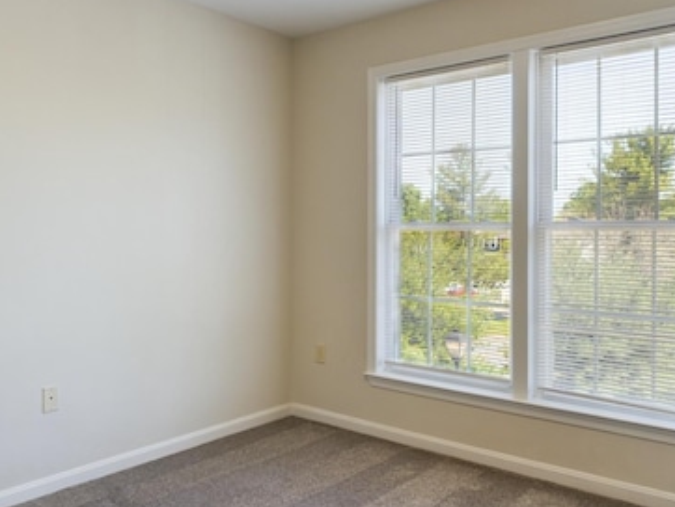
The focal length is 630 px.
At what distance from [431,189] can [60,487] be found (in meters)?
2.42

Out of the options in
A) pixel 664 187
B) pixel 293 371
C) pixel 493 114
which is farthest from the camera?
pixel 293 371

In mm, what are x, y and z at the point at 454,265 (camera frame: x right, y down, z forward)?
(656, 64, 3510)

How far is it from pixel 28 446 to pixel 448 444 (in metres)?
2.08

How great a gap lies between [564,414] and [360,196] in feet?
5.48

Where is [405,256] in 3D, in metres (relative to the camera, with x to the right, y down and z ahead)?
(0.41, 0.01, 3.73)

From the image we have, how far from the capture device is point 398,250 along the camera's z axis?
377 cm

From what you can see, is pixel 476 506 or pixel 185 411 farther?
pixel 185 411

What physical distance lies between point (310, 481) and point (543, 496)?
1.10 m

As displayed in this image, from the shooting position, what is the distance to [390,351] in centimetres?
379

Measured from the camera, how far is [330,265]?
4.00 m

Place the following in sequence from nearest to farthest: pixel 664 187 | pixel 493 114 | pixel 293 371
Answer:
pixel 664 187
pixel 493 114
pixel 293 371

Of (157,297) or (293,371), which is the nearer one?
(157,297)

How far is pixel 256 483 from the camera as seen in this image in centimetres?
310

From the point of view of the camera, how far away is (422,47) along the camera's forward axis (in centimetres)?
350

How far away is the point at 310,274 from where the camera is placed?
4123 millimetres

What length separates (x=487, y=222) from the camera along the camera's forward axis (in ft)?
10.9

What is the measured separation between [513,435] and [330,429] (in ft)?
3.88

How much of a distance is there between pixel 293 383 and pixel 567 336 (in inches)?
74.3

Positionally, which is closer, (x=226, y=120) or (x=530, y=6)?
(x=530, y=6)

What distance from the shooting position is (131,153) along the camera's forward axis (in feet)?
10.8

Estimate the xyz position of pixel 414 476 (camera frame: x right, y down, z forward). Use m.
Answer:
(0.39, 1.11, 3.18)

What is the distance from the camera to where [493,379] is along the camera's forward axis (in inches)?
132
